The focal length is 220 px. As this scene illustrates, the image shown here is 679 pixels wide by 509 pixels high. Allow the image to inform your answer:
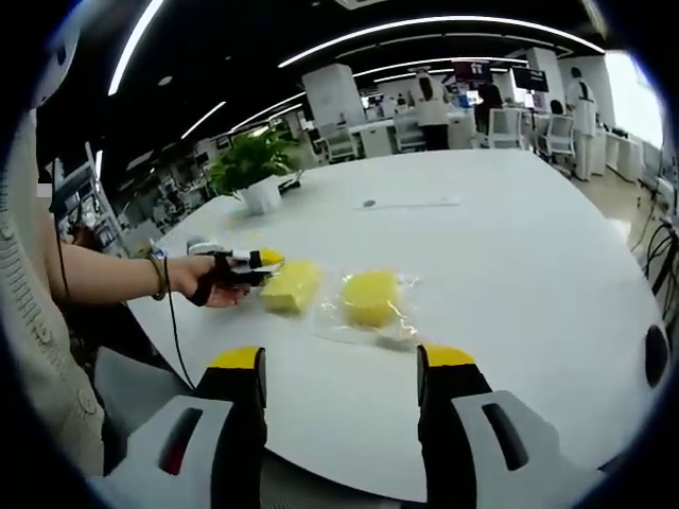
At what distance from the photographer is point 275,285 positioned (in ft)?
1.227

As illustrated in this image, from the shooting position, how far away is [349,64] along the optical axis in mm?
4575

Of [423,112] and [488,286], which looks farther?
[423,112]

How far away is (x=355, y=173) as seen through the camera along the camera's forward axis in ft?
3.111

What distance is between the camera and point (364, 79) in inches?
189.29

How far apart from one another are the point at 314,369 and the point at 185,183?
638.4cm

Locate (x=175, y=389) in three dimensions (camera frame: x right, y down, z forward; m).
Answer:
(-0.277, 0.233, 0.243)

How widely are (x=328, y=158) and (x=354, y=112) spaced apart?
2.518 m

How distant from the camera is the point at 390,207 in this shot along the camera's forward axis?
57.6 cm

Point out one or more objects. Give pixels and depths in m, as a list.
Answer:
- potted plant (255,170): 0.739 m
- flat rectangular panel (408,202): 0.569 m

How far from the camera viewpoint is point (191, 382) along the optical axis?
0.895 ft

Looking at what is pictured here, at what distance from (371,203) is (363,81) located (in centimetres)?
621.8

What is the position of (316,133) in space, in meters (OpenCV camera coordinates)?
(-0.597, -2.939, 5.017)

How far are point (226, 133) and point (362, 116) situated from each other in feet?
11.761

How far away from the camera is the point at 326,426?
0.192 meters

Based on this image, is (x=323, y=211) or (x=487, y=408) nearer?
(x=487, y=408)

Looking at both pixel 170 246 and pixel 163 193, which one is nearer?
pixel 170 246

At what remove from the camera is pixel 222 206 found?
4.329 feet
